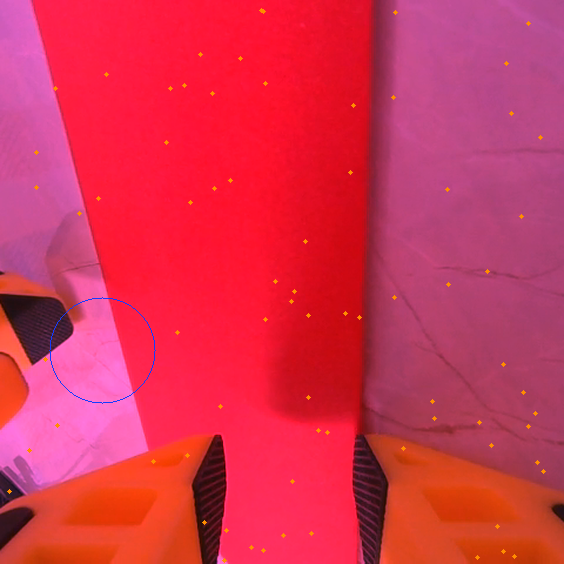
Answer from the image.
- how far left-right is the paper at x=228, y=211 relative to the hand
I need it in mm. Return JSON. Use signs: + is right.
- {"right_mm": -12}
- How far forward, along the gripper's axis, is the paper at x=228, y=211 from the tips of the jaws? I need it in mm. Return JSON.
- {"estimate_mm": 22}
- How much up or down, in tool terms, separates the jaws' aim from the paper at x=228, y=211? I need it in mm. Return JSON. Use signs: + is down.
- {"down_mm": -44}
